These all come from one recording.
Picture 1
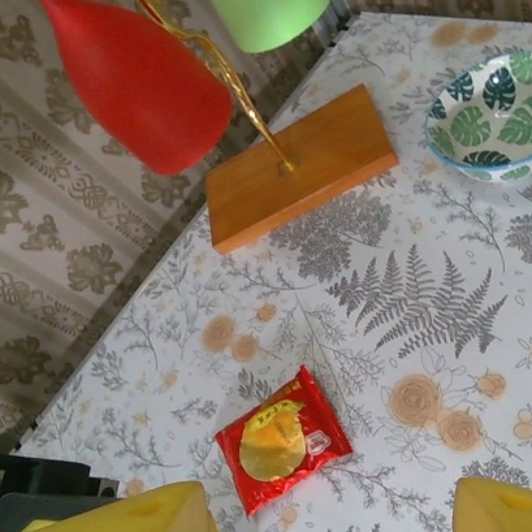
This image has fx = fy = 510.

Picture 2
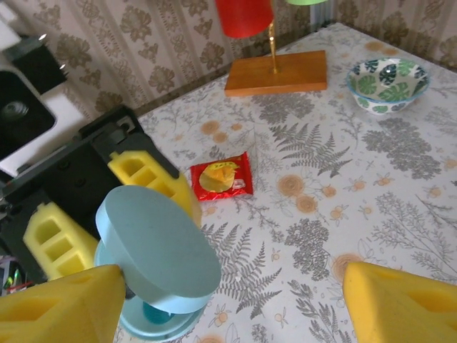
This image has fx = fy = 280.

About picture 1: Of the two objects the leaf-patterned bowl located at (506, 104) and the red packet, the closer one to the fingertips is the red packet.
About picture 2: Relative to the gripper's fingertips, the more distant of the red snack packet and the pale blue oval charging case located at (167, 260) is the red snack packet.
